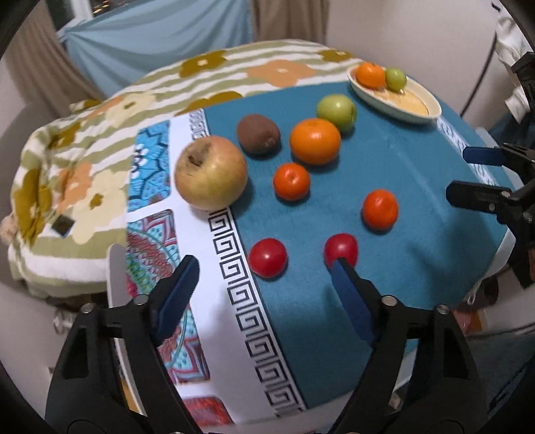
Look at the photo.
- the red tomato at 268,256 physical width (millimeters): 32
- further back: the bowl or the red tomato at 268,256: bowl
- more distant of the teal cloth at 439,247 / the green fruit at 337,109: green fruit
